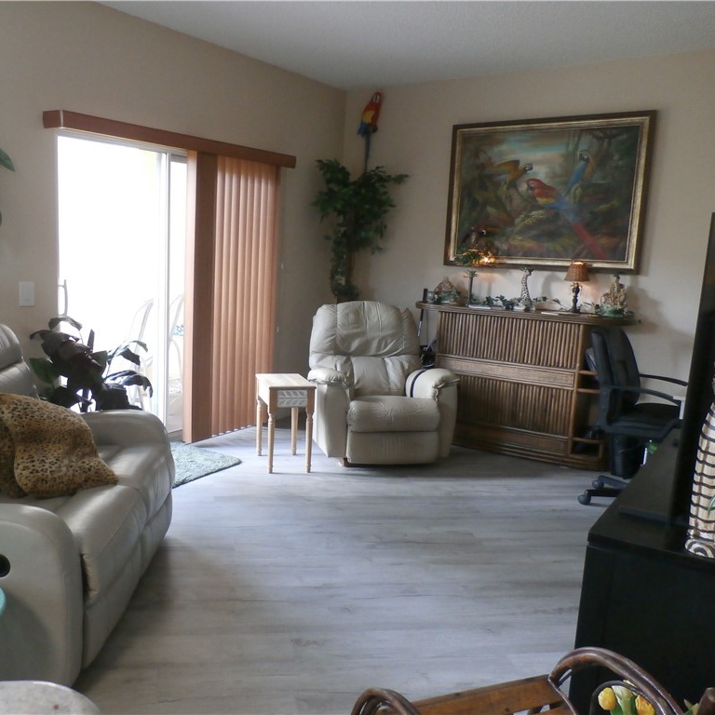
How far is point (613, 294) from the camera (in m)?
4.40
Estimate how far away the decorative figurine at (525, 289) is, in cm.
478.3
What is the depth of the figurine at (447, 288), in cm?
507.2
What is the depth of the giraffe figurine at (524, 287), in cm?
478.3
